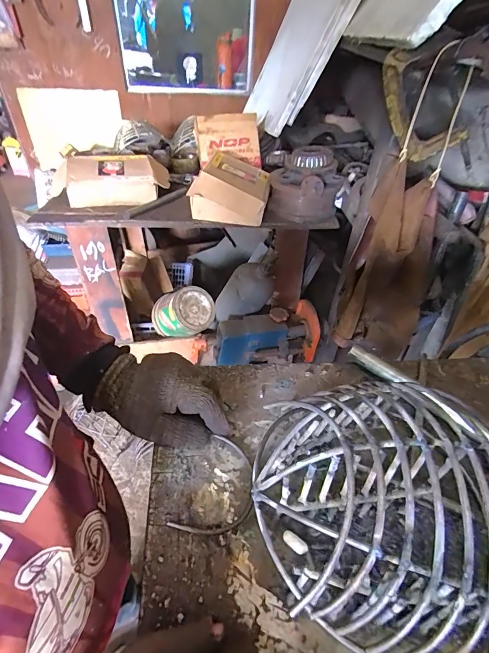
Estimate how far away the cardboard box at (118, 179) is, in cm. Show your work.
Edge pixels: (52, 183), (170, 178)
True span ≈ 38.5 cm
Span in the image = sqrt((170 - 52)^2 + (183 - 178)^2) = 118 px
Focal length ≈ 360 px
Distance = focal length * true span / span in the image = 360 * 38.5 / 118 = 117.5 cm
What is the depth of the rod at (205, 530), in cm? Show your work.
Edge pixels: (234, 442), (185, 532)
True span ≈ 10.5 cm
Span in the image = sqrt((234 - 185)^2 + (532 - 442)^2) = 102 px
Distance = focal length * true span / span in the image = 360 * 10.5 / 102 = 37.1 cm
